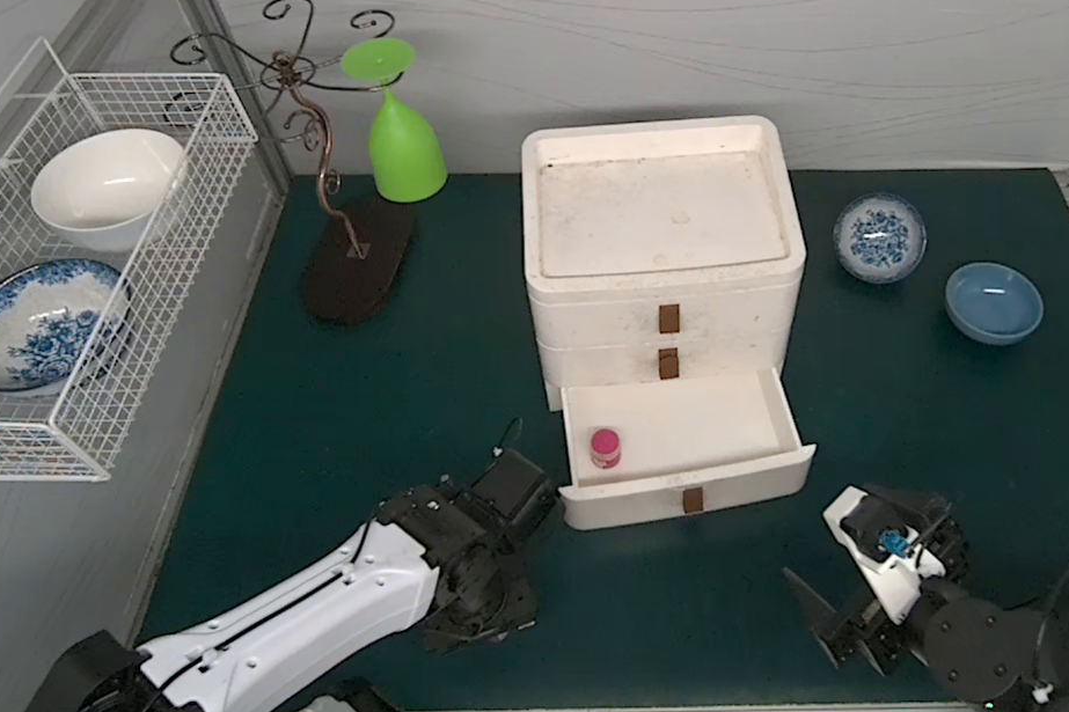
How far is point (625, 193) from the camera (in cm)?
89.2
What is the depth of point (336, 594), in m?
0.526
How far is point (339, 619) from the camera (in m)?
0.518
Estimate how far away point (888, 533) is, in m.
0.557
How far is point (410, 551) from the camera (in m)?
0.576
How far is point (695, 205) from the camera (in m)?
0.881
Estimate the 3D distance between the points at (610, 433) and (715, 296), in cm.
21.6
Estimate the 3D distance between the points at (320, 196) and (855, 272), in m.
0.678
